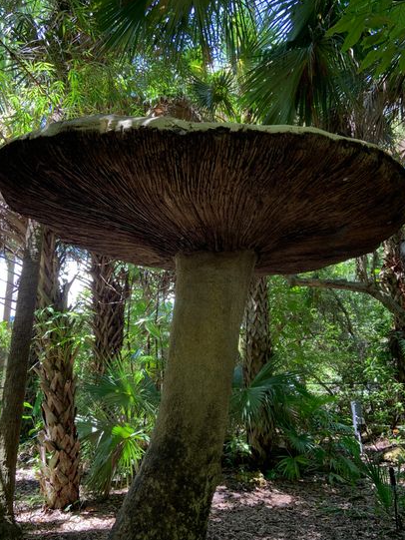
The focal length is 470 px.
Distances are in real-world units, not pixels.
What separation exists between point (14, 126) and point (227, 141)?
298 centimetres

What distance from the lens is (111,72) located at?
4.11 metres

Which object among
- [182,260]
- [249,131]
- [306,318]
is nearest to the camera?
[249,131]

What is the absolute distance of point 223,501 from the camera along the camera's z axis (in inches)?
200

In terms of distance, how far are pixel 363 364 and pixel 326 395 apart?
1420mm

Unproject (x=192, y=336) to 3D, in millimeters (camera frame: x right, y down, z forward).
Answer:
(-51, 327, 2304)

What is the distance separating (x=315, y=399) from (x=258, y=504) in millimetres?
1488

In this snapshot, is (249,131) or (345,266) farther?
(345,266)

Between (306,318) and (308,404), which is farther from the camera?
(306,318)

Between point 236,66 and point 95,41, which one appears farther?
point 236,66

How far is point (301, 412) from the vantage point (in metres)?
6.19

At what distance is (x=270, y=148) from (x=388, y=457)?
6.45m

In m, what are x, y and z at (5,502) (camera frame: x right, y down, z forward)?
(-1.35, 1.59, 3.25)

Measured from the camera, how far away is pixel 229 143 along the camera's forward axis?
1.71 metres

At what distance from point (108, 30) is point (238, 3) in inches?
43.4

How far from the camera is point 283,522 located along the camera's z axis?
428 cm

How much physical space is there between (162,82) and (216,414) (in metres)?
4.09

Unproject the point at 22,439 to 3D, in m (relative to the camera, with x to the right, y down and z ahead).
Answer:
(-2.96, 2.78, 7.75)

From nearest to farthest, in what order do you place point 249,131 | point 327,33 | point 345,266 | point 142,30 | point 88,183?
point 327,33, point 249,131, point 88,183, point 142,30, point 345,266

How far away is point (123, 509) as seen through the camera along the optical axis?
7.10 ft

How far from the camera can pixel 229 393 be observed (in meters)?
2.32

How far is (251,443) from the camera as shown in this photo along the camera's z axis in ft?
20.7

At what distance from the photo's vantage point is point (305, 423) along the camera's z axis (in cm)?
638
